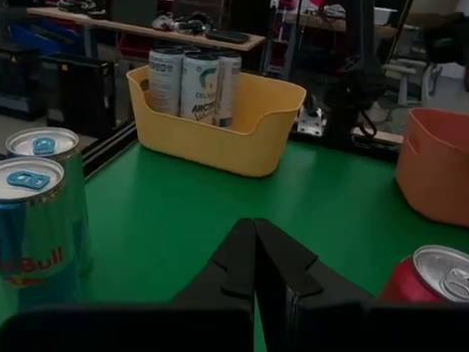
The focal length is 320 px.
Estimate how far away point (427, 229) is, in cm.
45.1
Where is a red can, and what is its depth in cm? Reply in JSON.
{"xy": [440, 274], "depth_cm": 19.5}
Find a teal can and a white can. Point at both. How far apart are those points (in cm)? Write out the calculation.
Teal can: pixel (50, 143), depth ≈ 25.3 cm
White can: pixel (200, 79), depth ≈ 49.6 cm
Gap in the image plane ≈ 16.3 cm
Depth gap = 49.6 − 25.3 = 24.3 cm
Straight-line distance = √(gap in the image plane² + depth gap²) = √(16.3² + 24.3²) = 29.3 cm
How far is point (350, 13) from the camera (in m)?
0.586
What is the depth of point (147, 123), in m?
0.515
